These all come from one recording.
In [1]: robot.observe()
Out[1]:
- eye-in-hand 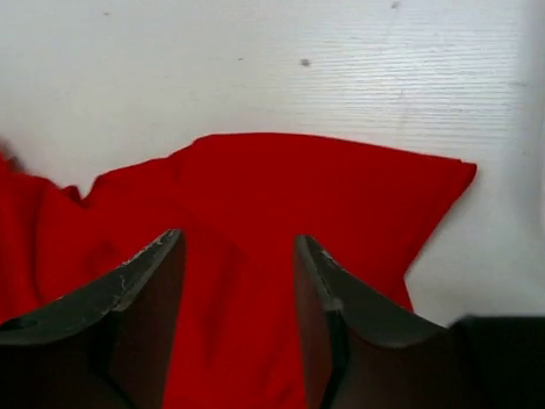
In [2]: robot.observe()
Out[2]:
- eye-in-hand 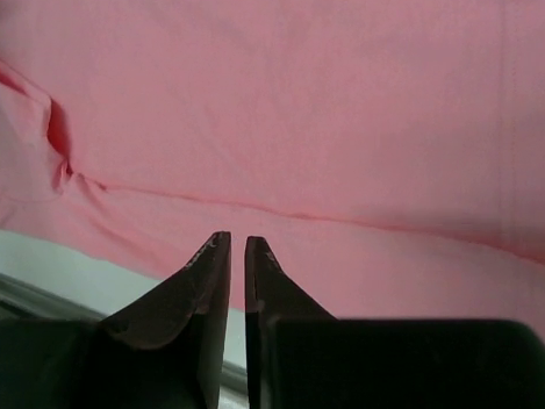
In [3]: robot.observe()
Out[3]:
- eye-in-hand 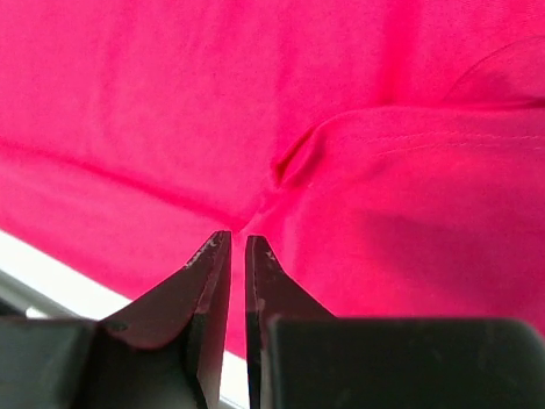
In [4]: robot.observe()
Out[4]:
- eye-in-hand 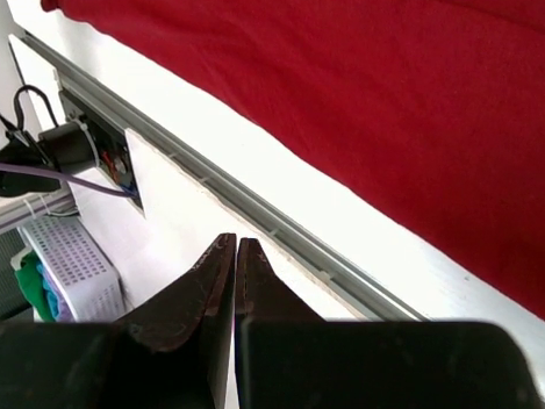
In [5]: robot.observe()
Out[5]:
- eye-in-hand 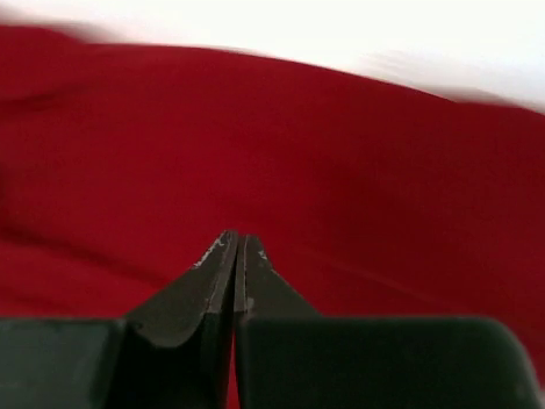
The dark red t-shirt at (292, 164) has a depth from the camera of 25.2cm.
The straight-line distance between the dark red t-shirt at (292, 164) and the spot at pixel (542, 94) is 12.4cm.
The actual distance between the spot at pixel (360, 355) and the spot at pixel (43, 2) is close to 28.7cm.
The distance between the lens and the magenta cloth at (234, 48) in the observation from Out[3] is 22.1cm.
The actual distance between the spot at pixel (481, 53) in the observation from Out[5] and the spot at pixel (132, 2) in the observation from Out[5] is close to 17.9cm.
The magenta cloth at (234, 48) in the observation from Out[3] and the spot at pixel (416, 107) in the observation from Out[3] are 9.6cm apart.
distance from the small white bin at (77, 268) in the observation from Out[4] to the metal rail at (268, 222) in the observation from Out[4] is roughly 61.8cm
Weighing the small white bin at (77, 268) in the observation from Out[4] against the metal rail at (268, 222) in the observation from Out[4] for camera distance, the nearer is the metal rail.
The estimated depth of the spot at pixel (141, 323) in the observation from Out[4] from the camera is 7.5cm.
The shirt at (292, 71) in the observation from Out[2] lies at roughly 24.7cm from the camera.
